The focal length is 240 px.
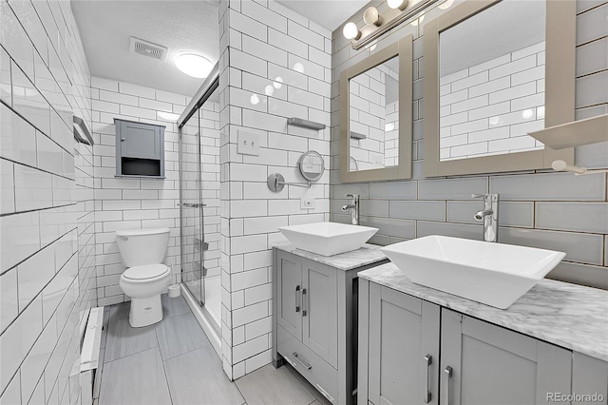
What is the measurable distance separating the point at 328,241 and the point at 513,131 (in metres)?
1.01

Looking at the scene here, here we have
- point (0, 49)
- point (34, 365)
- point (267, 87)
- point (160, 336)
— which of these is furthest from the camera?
point (160, 336)

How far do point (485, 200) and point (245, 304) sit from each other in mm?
1502

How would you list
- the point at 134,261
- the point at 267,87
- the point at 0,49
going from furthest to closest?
the point at 134,261
the point at 267,87
the point at 0,49

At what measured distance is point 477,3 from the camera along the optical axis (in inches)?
47.0

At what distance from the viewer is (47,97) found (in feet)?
2.57

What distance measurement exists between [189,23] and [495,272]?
2.37m

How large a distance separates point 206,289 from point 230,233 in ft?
4.11

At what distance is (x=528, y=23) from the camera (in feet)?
3.49

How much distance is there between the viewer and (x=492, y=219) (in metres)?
1.11

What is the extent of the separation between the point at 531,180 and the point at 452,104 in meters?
0.54

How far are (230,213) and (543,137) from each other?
1.47 meters

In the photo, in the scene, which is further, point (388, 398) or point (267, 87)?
point (267, 87)

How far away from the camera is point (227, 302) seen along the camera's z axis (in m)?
1.58

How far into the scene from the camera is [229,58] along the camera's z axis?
152 centimetres

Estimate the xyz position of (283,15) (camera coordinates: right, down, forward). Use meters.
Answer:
(-0.15, -1.36, 1.75)

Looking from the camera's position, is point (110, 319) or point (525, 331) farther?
point (110, 319)

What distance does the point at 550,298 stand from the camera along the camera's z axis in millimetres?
796

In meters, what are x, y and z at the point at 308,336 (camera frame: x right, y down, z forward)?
(0.02, 0.78, 1.40)

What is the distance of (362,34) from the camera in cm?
168

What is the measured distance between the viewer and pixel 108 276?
2600mm

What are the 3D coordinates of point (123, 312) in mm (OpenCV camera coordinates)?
(-1834, 1118, 2457)

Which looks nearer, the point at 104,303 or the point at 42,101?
the point at 42,101
